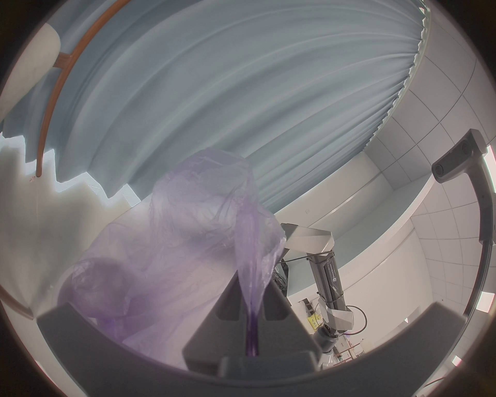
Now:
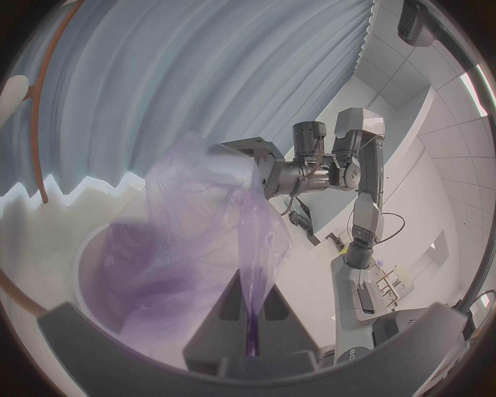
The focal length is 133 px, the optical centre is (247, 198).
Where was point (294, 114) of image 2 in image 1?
[298, 179]
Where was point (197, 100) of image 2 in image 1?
[217, 145]
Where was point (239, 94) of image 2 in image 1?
[256, 152]
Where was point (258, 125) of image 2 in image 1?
[263, 182]
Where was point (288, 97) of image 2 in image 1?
[298, 163]
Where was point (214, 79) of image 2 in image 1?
[239, 133]
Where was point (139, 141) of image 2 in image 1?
[148, 162]
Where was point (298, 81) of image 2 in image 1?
[312, 152]
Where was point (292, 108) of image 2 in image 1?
[298, 173]
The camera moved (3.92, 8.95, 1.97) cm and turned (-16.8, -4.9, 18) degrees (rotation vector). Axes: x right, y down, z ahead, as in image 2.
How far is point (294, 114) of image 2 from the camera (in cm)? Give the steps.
Match in image 1: (298, 179)
Lens distortion: too large to triangulate
Depth by eye ≈ 127.9 cm
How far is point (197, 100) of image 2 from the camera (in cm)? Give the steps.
Match in image 1: (217, 145)
Lens distortion: too large to triangulate
Depth by eye ≈ 52.1 cm
